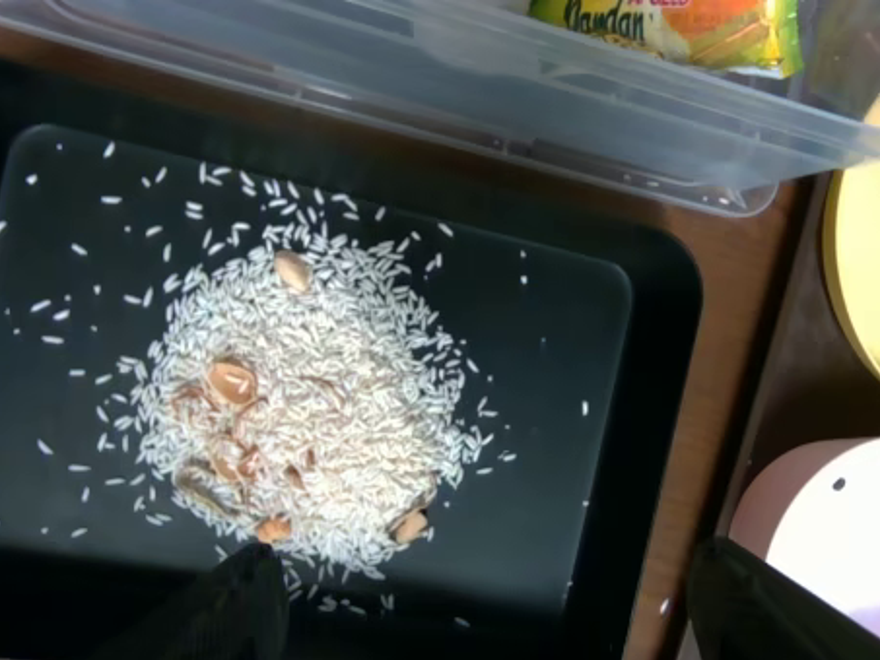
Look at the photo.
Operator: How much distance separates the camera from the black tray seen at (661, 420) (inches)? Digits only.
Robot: 9.8
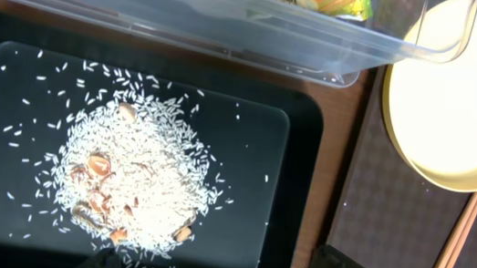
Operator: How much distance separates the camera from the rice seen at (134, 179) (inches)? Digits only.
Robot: 9.7
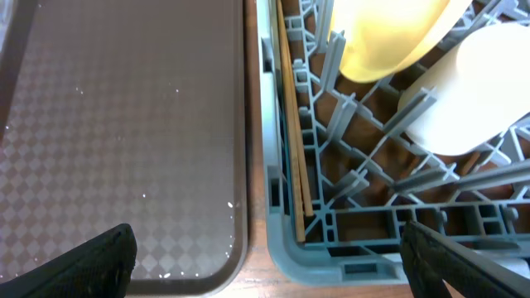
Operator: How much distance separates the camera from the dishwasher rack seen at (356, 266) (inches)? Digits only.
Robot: 6.1
